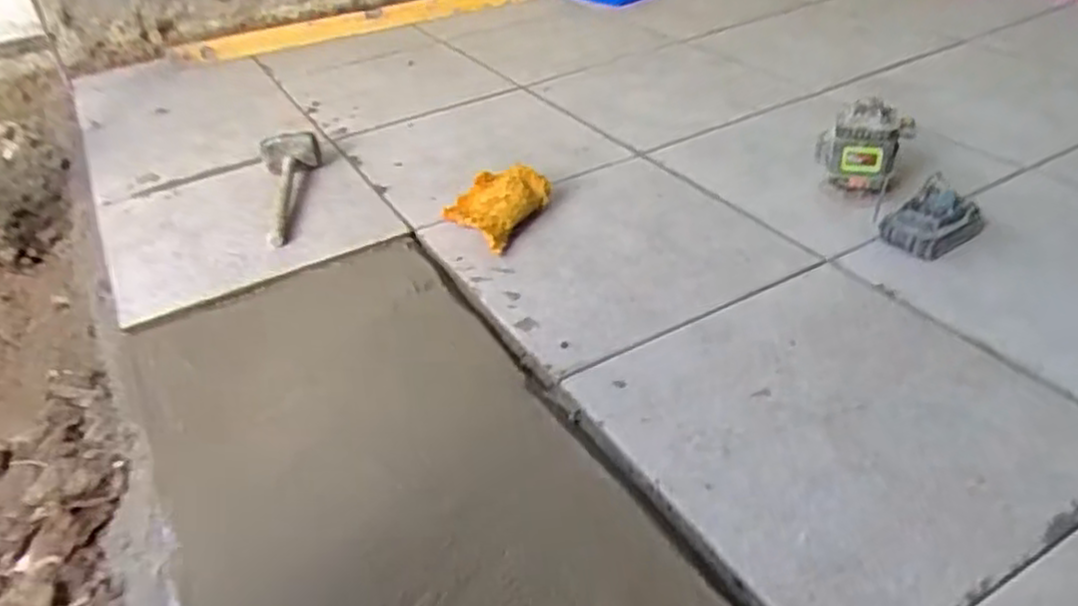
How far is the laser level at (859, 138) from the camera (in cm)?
107.5
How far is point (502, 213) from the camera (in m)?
1.072
